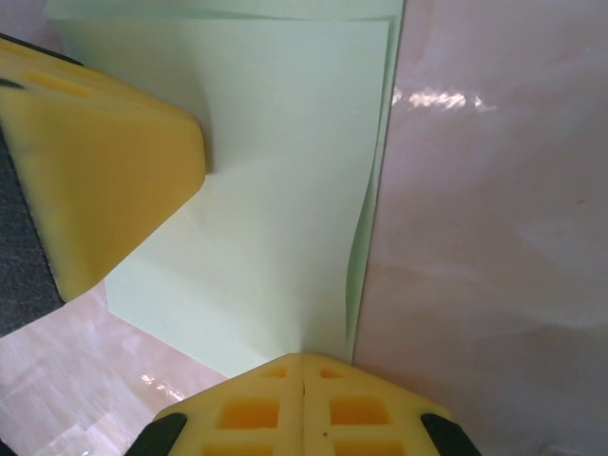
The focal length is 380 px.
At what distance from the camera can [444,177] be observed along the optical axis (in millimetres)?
62

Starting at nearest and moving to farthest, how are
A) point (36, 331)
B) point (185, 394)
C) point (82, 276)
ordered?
point (82, 276) → point (185, 394) → point (36, 331)

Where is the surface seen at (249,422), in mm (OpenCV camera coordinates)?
(-11, 37, 72)

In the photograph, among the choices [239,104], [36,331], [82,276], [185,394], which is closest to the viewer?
[82,276]

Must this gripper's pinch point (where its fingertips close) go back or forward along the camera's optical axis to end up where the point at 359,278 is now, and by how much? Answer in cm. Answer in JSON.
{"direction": "back", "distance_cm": 1.7}

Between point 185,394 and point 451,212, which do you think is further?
point 185,394

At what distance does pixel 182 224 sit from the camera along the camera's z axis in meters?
0.100

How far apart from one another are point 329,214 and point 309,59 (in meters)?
0.029

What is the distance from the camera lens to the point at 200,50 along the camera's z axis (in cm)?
8.0

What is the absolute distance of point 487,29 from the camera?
5.3 cm

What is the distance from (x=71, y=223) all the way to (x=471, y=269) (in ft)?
0.212

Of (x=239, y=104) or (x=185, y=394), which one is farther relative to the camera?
(x=185, y=394)

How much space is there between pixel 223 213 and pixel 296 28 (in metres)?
0.044

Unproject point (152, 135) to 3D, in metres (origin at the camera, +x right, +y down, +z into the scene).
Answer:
(-0.028, -0.018, 0.068)

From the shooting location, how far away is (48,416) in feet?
0.710

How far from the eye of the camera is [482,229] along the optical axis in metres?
0.061

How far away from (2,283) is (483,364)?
78 millimetres

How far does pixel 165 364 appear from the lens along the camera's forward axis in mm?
127

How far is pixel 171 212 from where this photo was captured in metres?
0.078

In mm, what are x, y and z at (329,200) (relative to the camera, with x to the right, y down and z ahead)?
(5, -6, 75)

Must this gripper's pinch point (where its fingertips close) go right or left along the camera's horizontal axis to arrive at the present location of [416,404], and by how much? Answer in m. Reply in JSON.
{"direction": "right", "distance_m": 0.019}

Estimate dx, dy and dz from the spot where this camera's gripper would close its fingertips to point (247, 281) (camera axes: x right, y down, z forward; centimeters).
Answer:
(-1.5, -2.3, 0.0)

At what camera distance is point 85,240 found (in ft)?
0.190

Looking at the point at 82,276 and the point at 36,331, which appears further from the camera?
the point at 36,331

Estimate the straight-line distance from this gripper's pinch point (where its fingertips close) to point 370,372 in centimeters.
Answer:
1.8

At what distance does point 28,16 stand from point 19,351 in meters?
0.181
